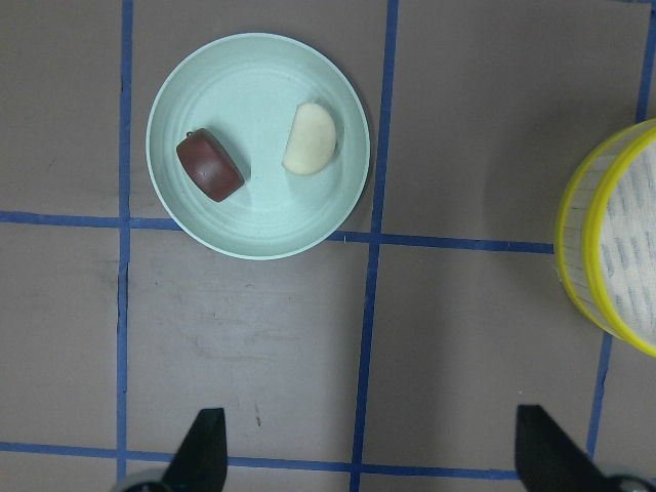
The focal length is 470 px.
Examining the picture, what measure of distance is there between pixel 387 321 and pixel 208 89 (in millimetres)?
281

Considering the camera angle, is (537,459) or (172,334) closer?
(537,459)

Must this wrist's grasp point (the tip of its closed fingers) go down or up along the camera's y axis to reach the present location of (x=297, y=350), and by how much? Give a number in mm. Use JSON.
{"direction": "down", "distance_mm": 47}

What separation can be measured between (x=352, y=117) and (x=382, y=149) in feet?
0.145

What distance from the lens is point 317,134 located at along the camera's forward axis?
41.5 cm

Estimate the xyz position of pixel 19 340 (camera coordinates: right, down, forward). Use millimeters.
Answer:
(-313, 96, 473)

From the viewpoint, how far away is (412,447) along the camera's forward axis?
19.30 inches

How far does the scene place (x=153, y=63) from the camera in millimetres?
442

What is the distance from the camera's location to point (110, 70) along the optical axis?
17.40 inches

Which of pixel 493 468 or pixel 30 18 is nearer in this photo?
pixel 30 18

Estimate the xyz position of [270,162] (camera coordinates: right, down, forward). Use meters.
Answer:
(-0.059, -0.079, 0.451)

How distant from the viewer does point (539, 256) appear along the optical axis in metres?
0.466

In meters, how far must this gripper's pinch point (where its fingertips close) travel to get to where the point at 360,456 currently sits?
0.368

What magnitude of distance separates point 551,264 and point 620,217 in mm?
74

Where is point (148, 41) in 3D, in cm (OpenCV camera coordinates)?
(-17.1, -18.9, 43.9)

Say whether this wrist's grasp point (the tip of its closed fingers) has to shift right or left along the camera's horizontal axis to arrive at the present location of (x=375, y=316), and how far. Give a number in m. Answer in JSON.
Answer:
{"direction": "right", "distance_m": 0.031}

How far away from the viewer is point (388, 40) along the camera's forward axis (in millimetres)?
441

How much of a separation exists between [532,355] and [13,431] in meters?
0.536

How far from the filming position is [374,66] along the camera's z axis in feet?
1.457

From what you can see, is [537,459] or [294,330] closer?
[537,459]

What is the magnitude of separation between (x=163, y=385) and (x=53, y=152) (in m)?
0.252

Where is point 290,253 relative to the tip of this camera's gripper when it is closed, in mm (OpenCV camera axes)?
(-51, -51, 279)

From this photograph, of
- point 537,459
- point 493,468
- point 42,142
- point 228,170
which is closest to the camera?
point 537,459

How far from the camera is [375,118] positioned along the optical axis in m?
0.450

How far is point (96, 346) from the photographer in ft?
1.557

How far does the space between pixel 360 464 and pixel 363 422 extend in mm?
46

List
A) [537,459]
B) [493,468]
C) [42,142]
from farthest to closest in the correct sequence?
[493,468] > [42,142] > [537,459]
